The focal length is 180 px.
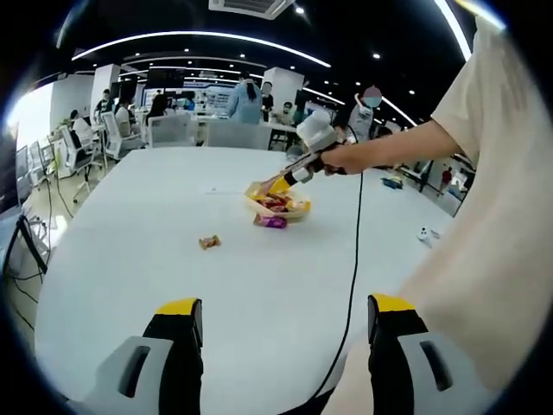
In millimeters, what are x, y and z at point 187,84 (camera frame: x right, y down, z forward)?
(-3228, -4428, 4501)

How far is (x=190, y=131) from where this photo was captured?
5.480 feet

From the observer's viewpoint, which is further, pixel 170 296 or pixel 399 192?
pixel 399 192

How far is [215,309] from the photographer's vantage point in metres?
0.246

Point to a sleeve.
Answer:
[458, 117]

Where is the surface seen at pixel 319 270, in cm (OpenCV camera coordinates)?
(8.1, 12.1, 37.3)

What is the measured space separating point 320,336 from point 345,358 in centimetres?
5.8

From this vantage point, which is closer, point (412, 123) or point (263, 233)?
point (263, 233)

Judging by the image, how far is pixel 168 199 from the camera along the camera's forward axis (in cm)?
46.5

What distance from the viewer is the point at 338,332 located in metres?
0.251

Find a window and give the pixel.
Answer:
(30, 117)

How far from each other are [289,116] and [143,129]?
323.9 centimetres

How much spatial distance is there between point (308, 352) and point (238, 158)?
885 millimetres

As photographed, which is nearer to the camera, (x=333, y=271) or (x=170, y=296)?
(x=170, y=296)

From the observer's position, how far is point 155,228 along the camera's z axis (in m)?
0.355

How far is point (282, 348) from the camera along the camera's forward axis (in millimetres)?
215

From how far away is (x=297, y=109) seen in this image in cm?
367.3

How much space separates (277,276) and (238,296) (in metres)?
0.090

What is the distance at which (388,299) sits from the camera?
91 millimetres
